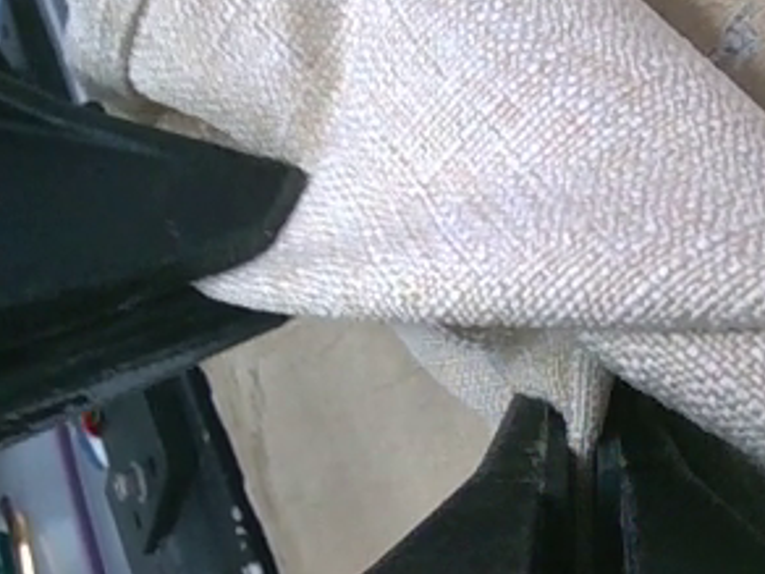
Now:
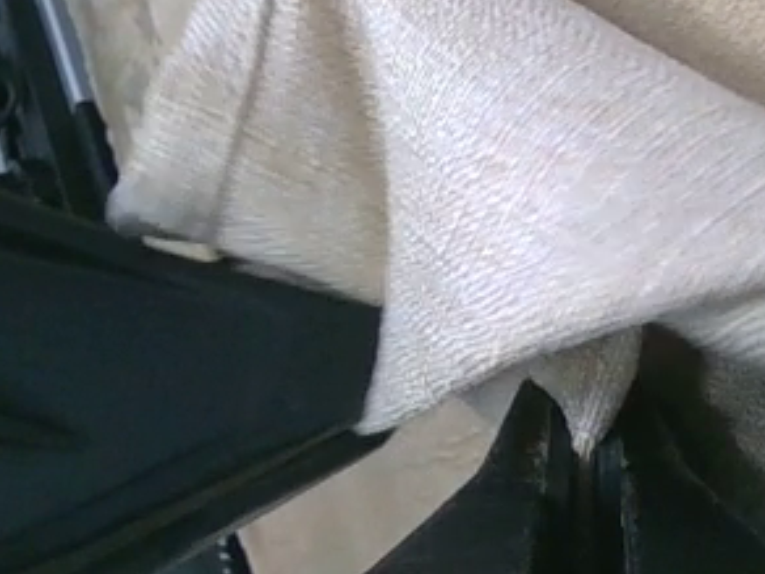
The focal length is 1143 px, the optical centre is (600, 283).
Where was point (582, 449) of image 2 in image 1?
on the gripper
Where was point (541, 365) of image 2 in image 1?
moved
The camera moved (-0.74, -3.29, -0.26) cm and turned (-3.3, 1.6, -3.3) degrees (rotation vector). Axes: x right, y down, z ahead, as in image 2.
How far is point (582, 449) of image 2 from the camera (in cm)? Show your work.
Same point in image 1: it moves with the camera, so can't triangulate
Estimated depth ≈ 11.6 cm
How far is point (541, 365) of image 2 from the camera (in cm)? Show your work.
Same point in image 1: it moved, so can't triangulate
Estimated depth ≈ 12.5 cm
